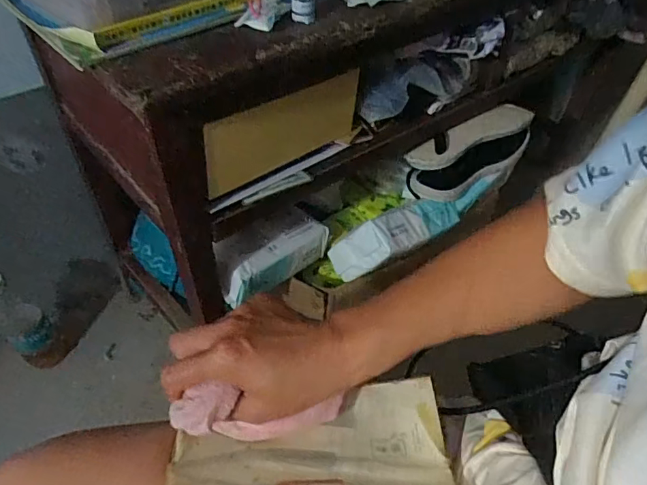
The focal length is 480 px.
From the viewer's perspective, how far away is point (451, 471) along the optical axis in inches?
13.30

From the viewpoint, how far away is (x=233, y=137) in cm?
46.6

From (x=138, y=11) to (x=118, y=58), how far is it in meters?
0.048

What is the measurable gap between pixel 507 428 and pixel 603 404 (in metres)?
0.103

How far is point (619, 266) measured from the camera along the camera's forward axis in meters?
0.291

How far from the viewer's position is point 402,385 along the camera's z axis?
388 millimetres

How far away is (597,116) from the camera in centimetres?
111.7

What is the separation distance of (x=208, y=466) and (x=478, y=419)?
21.1 cm

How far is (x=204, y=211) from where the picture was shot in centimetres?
48.9

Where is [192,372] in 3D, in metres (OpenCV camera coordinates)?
(-0.088, 0.087, 0.322)

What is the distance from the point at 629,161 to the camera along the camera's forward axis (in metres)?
0.275

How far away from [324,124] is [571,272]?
36.1cm

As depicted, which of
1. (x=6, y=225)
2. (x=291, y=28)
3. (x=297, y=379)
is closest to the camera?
(x=297, y=379)

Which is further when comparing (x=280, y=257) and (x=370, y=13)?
(x=280, y=257)

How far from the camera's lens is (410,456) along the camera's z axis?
35.1cm

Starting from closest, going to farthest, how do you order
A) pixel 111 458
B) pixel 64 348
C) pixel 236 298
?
pixel 111 458
pixel 236 298
pixel 64 348

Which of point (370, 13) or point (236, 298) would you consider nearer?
point (370, 13)

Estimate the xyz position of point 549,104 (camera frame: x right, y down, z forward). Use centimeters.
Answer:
(49.4, -30.2, 104.8)

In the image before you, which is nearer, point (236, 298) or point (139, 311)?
point (236, 298)

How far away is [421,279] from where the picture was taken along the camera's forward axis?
34.2 cm

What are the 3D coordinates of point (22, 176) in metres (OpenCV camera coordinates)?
(-0.469, -0.102, 0.745)

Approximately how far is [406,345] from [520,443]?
109 millimetres

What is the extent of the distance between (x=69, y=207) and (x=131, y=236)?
0.358ft
